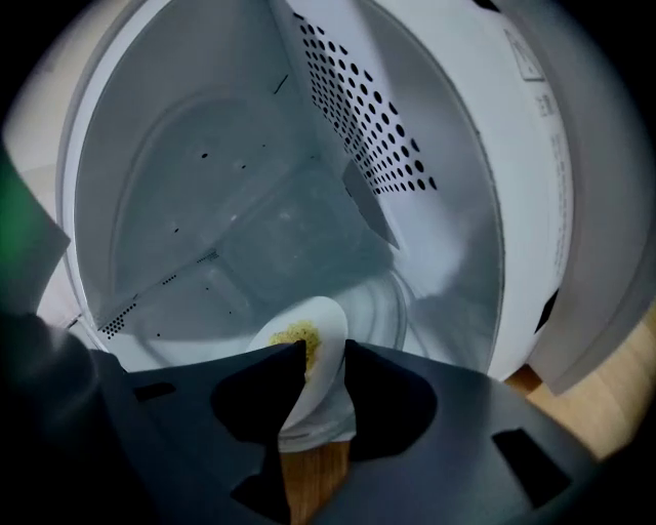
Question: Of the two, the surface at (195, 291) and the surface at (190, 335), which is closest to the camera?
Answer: surface at (190, 335)

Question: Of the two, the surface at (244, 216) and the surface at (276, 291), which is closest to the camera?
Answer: surface at (244, 216)

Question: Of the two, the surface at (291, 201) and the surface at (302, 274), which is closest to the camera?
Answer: surface at (291, 201)

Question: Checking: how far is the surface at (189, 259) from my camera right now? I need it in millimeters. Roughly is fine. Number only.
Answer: 213

